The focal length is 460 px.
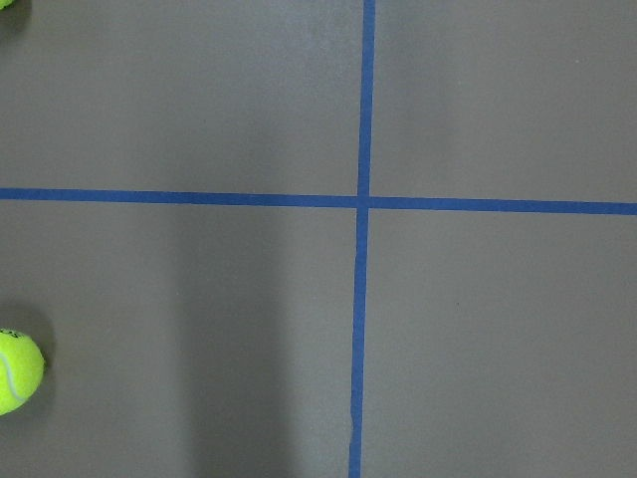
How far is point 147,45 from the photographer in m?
0.399

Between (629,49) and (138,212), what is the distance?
1.456 feet

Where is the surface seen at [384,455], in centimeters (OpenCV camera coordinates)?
(5.7, 18.8, 39.6)

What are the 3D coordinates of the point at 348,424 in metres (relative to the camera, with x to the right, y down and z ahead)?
(0.026, 0.162, 0.397)

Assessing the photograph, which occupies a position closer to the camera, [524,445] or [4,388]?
[4,388]

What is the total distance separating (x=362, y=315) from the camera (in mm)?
396

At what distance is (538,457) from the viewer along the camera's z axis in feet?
1.291

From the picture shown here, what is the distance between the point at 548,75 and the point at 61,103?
42.3 centimetres

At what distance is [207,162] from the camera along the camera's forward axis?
399 millimetres

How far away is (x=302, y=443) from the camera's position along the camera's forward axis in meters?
0.398

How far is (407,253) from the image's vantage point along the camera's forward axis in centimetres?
39.5

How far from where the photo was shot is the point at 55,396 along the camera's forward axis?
15.82 inches

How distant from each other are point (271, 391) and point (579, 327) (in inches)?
10.65

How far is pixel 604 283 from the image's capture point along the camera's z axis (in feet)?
1.281

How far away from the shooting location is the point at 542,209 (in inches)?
15.41

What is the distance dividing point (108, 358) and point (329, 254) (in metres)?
0.213

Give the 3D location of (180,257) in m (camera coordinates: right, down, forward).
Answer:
(-0.120, 0.017, 0.400)

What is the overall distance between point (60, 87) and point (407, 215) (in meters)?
0.324

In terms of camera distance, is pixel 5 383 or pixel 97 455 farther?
pixel 97 455

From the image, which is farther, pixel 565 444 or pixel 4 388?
pixel 565 444

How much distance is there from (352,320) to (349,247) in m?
0.063
